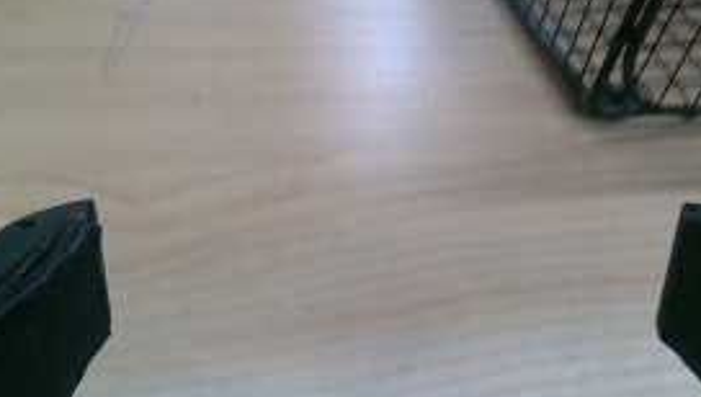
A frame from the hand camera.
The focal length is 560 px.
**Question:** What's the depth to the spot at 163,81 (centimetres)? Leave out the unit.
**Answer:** 20.4

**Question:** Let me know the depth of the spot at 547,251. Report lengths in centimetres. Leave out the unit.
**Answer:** 16.7

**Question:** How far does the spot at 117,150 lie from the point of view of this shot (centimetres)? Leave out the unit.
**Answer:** 17.9

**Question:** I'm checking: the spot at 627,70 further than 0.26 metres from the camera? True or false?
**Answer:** False.

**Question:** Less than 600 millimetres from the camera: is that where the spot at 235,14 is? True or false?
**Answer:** True.

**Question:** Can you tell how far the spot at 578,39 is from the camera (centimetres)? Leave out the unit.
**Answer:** 24.4

